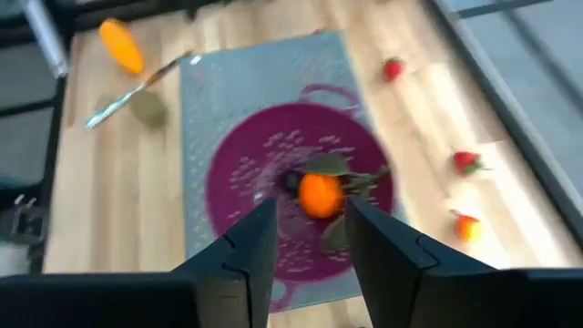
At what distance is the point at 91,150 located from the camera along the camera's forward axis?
1.622ft

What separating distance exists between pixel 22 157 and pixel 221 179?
0.46 m

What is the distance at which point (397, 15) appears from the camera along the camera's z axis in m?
0.58

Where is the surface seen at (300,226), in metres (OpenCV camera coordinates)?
(0.009, 0.056, 0.265)

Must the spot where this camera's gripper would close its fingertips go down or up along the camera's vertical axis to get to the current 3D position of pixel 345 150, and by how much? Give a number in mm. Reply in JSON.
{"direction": "up", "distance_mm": 30}

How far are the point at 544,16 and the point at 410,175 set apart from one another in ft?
6.68

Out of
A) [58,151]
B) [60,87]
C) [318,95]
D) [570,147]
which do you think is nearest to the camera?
[318,95]

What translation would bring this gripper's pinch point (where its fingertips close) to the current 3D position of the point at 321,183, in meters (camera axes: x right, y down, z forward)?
(0.016, -0.001, 0.148)

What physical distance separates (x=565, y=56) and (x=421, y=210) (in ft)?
6.17

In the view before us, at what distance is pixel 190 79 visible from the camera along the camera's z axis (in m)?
0.38

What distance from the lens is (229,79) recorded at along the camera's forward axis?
1.237 ft

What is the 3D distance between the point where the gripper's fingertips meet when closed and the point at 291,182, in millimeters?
164

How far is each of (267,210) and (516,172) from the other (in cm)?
48.7

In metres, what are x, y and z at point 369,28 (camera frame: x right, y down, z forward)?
(0.154, -0.262, 0.575)

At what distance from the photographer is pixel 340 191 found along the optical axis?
26.3 cm

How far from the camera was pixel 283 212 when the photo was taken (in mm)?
271

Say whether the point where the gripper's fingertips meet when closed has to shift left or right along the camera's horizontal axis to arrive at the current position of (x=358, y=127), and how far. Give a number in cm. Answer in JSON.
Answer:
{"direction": "right", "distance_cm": 4.9}

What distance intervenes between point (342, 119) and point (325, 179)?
0.185 ft

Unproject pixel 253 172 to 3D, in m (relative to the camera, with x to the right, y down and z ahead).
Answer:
(-0.035, 0.009, 0.281)

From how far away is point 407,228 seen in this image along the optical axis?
0.08 metres

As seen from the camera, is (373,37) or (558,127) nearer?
(373,37)

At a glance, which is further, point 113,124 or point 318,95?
point 113,124

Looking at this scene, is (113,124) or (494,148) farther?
(113,124)

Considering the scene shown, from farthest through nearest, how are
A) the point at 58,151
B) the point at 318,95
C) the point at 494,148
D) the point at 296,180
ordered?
the point at 58,151 → the point at 494,148 → the point at 318,95 → the point at 296,180

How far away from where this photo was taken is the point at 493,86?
480mm

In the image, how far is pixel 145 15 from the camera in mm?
623

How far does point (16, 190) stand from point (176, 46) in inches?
14.28
